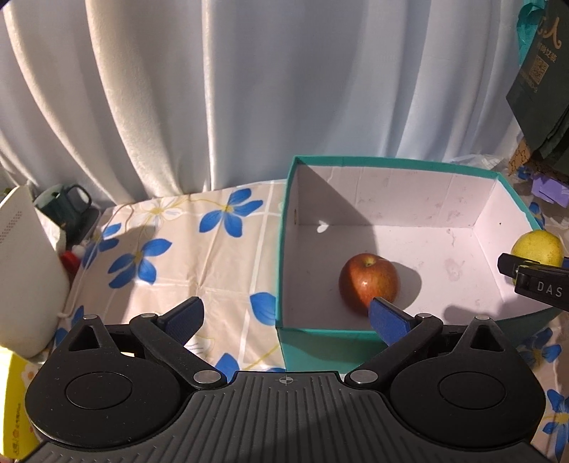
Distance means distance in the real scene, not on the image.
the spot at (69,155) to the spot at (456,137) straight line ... 0.73 m
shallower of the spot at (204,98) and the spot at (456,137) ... the spot at (204,98)
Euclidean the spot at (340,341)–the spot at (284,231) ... 0.10 m
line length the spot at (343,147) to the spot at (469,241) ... 0.26 m
